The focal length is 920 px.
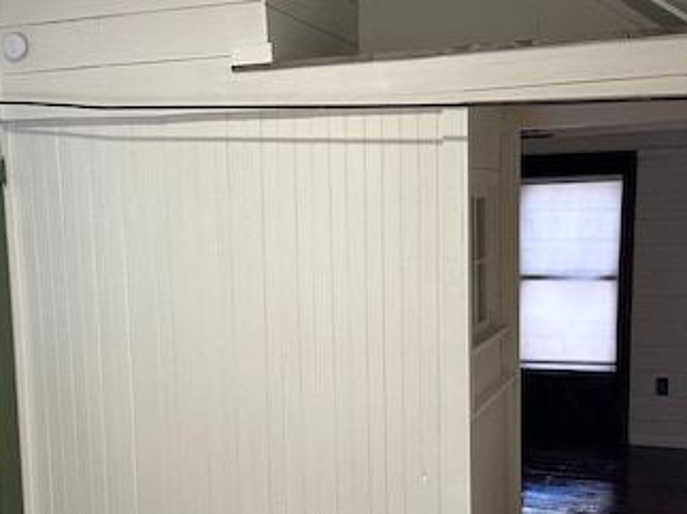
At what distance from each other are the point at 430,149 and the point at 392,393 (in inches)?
33.5

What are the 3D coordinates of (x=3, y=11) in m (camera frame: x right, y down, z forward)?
(-1.28, -0.92, 3.57)

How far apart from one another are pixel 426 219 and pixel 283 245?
537mm

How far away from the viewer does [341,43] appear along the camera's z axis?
386 cm

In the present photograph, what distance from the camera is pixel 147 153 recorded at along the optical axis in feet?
11.3

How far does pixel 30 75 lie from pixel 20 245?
0.66 metres

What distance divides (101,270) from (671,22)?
2381mm

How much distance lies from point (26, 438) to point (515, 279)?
7.04 ft

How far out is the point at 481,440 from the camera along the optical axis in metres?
3.34

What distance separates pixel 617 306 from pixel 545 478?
1416 mm

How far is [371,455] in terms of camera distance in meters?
3.26

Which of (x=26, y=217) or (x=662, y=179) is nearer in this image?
(x=26, y=217)

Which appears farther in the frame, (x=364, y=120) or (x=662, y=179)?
(x=662, y=179)

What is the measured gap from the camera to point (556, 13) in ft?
12.4

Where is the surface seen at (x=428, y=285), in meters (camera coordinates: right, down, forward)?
(0.29, 0.10, 3.13)

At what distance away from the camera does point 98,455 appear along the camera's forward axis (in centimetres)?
365

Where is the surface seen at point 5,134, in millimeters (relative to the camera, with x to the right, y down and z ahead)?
(-1317, -471, 3645)

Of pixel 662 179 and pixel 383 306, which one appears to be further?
pixel 662 179

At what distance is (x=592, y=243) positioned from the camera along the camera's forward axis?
20.8ft

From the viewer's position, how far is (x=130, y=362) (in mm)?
3556

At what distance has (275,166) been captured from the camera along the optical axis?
3.29 m
